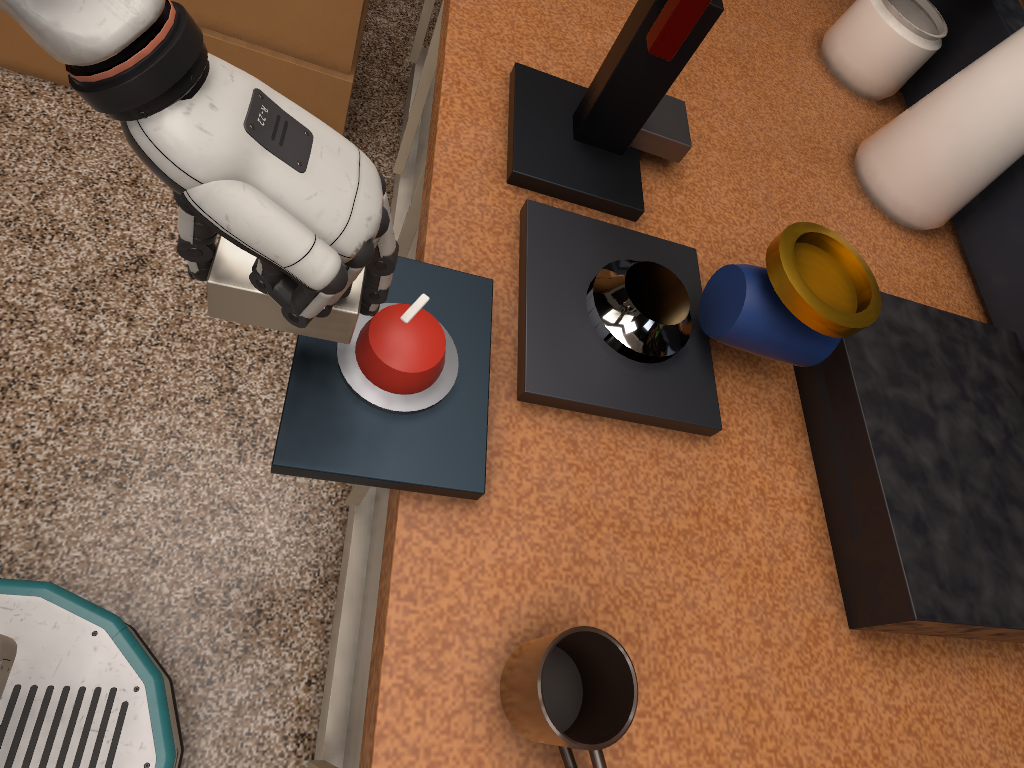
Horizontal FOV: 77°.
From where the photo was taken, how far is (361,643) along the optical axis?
1266 millimetres

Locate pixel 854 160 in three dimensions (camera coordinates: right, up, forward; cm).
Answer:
(65.6, 42.8, 122.6)

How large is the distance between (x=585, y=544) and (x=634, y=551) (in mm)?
59

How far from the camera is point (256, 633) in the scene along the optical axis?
1368mm

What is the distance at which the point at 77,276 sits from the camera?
5.101ft

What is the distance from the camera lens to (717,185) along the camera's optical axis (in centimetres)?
103.2

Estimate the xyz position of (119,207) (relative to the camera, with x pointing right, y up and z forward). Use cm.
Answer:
(-102.5, 46.1, 167.1)

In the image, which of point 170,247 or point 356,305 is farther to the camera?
point 170,247

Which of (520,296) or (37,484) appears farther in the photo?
(37,484)

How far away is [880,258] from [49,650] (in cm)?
152.9

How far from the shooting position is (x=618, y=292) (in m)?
0.75

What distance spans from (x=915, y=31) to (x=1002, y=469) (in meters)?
0.91

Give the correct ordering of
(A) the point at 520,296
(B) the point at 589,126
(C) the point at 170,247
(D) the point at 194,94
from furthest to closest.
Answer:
(C) the point at 170,247, (B) the point at 589,126, (A) the point at 520,296, (D) the point at 194,94

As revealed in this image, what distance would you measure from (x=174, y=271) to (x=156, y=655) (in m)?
0.93

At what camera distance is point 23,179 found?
5.281 ft

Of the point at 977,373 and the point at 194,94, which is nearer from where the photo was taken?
the point at 194,94

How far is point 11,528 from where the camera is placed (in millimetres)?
1291

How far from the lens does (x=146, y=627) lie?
4.272 ft

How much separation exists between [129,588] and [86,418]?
15.56 inches

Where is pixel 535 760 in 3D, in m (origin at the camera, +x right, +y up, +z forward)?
(0.021, -0.331, 0.562)

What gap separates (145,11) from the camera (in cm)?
27.9

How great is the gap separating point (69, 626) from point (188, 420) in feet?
1.82

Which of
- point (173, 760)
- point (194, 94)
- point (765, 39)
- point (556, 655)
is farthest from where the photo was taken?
point (765, 39)
